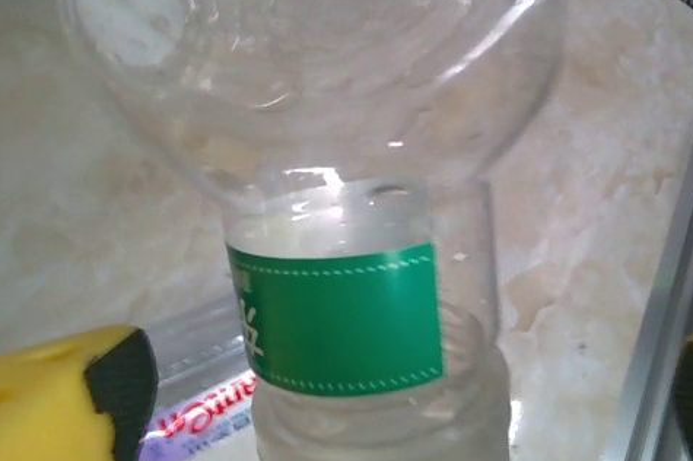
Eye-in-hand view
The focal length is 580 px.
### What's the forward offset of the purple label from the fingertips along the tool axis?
7.1 cm

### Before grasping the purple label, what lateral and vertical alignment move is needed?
Left 8.2 cm, down 10.9 cm

